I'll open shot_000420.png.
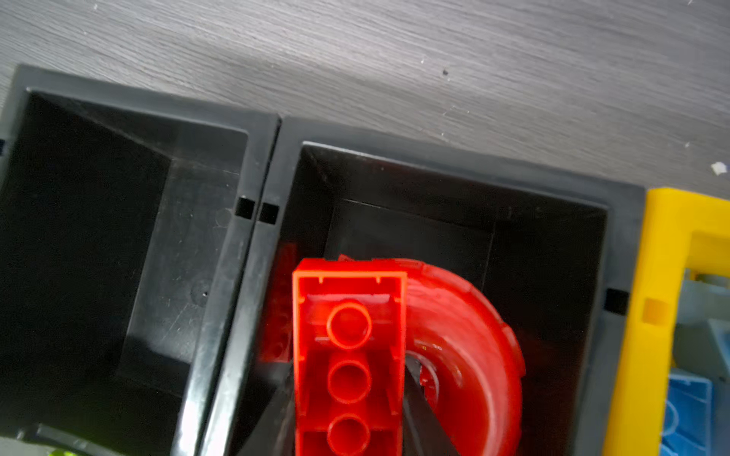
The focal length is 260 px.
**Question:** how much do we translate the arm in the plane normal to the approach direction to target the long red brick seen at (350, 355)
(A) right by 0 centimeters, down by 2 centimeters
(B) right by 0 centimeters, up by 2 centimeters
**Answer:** B

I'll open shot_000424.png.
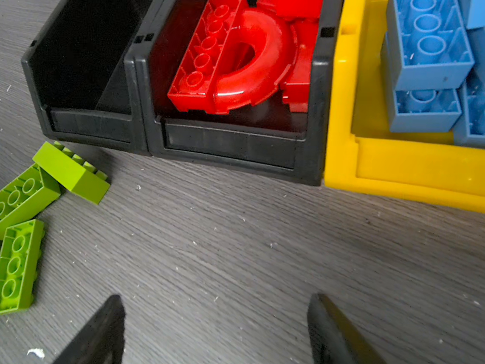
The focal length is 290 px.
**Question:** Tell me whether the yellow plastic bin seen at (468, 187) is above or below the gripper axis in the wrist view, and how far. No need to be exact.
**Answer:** up by 1 centimeter

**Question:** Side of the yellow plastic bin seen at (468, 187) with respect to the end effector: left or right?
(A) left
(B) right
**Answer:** B

